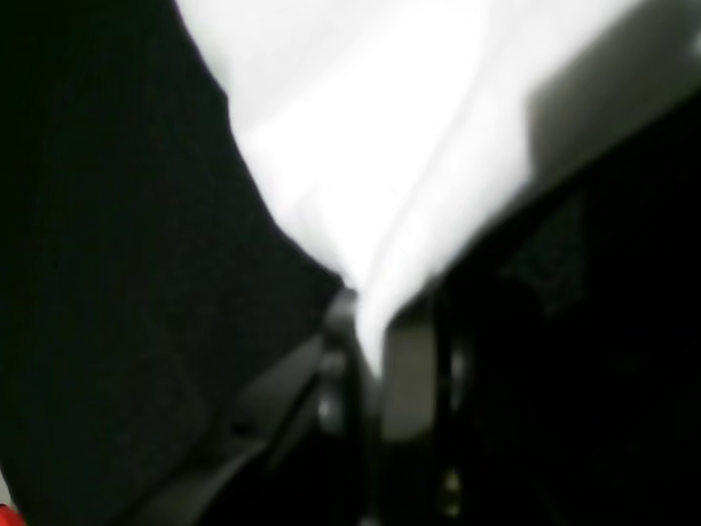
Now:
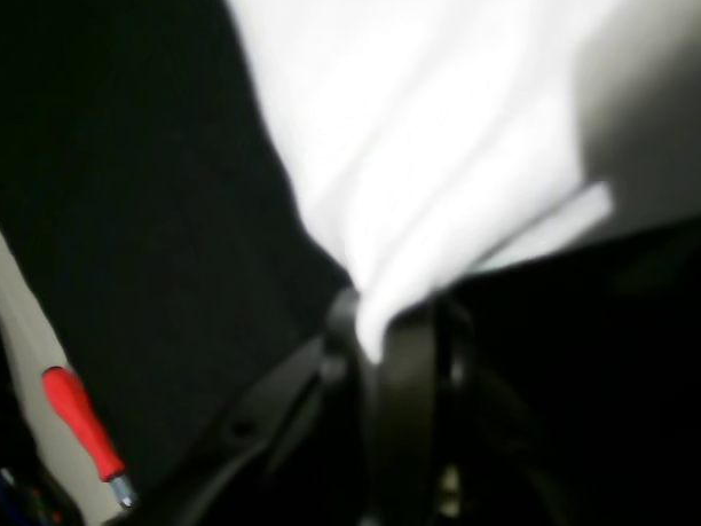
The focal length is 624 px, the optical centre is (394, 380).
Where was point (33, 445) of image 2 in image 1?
out of view
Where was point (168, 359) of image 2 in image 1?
[113, 502]
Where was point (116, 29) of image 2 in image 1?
[70, 182]
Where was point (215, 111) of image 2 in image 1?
[162, 261]
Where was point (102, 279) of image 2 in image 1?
[49, 417]
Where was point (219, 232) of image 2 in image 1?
[165, 376]
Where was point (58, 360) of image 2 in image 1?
[3, 498]
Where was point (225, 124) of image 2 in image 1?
[171, 273]
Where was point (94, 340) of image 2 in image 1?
[39, 479]
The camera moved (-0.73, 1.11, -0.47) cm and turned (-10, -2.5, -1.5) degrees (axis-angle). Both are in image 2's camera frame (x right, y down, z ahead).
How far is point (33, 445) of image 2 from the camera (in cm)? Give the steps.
In image 1: out of view, so can't triangulate
Depth: about 55.3 cm
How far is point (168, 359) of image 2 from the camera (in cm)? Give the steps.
In image 1: (113, 502)
Lens distortion: small
Without the rotation = (113, 502) rotated by (10, 2.5, 1.5) degrees = (148, 384)
Disparity in y = 384 - 359 = 25 px
Pixels from centre = 384 - 380 = 4 px
Depth = (focal length * move down - pixels from centre * move ahead) / disparity = (624 * 1.11 - 4 * (-0.47)) / 25 = (692.64 - (-1.88)) / 25 = 694.52 / 25 = 27.8 cm
